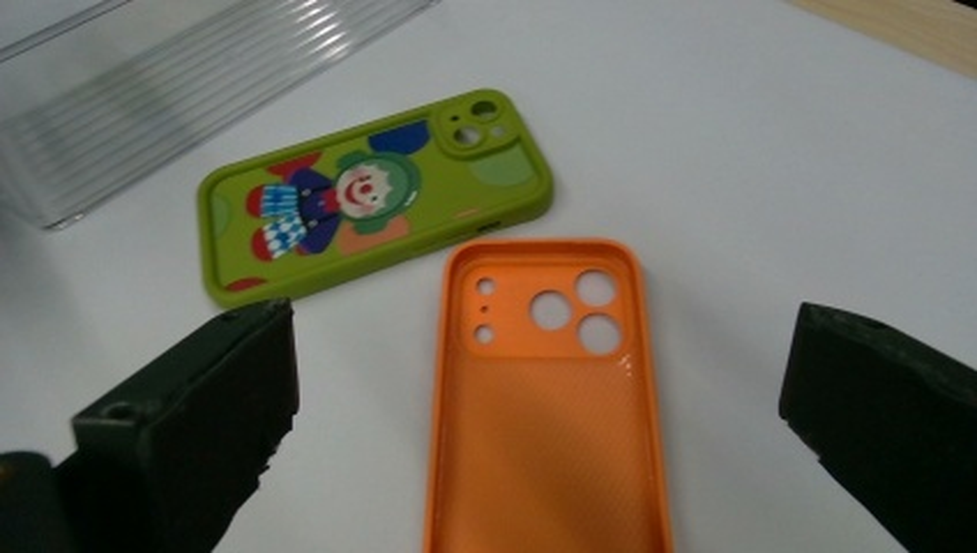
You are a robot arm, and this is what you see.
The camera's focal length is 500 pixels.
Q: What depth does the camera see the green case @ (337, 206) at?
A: Approximately 0.217 metres
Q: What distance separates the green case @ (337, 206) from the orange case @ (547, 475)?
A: Approximately 0.138 metres
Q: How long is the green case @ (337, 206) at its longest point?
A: Approximately 0.150 metres
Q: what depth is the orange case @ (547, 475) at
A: Approximately 0.167 metres
